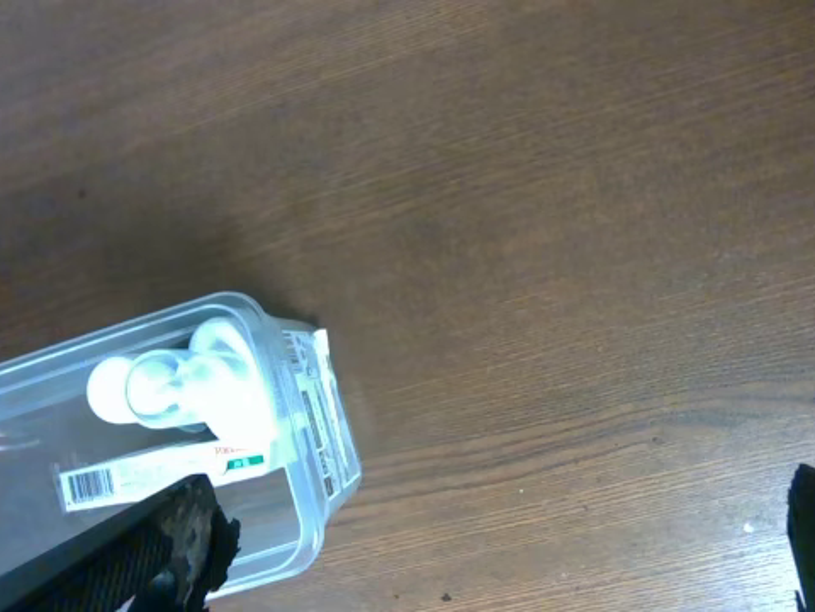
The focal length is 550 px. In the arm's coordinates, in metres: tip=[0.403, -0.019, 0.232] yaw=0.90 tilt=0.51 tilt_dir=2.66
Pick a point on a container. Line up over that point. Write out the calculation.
Container: pixel (24, 432)
Spot straight below the gripper: (527, 390)
Offset right in the picture ≈ -0.341 m
Offset up in the picture ≈ -0.034 m
Picture right, in the arm's axes = (cos(yaw), sin(yaw)) = (cos(0.90), sin(0.90)) = (0.622, 0.783)
Picture up, in the arm's axes = (-sin(yaw), cos(yaw)) = (-0.783, 0.622)
Move = offset right × picture right + offset up × picture up = -0.341 × (0.622, 0.783) + (-0.034) × (-0.783, 0.622) = (-0.185, -0.288) m
Target = tip + move = (0.403, -0.019) + (-0.185, -0.288) = (0.218, -0.307) m
Length of the move = √((-0.185)² + (-0.288)²) = 0.342 m
Lined up before moving (within 0.02 m)? 0.342 ≥ 0.02, so no
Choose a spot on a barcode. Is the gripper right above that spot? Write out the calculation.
Barcode: pixel (92, 483)
Spot straight below the gripper: (527, 390)
Offset right in the picture ≈ -0.239 m
Offset up in the picture ≈ -0.051 m
Picture right, in the arm's axes = (cos(yaw), sin(yaw)) = (cos(0.90), sin(0.90)) = (0.622, 0.783)
Picture up, in the arm's axes = (-sin(yaw), cos(yaw)) = (-0.783, 0.622)
Move = offset right × picture right + offset up × picture up = -0.239 × (0.622, 0.783) + (-0.051) × (-0.783, 0.622) = (-0.109, -0.219) m
Target = tip + move = (0.403, -0.019) + (-0.109, -0.219) = (0.294, -0.238) m
Length of the move = √((-0.109)² + (-0.219)²) = 0.245 m
Lined up (within 0.02 m)? 0.245 ≥ 0.02, so no
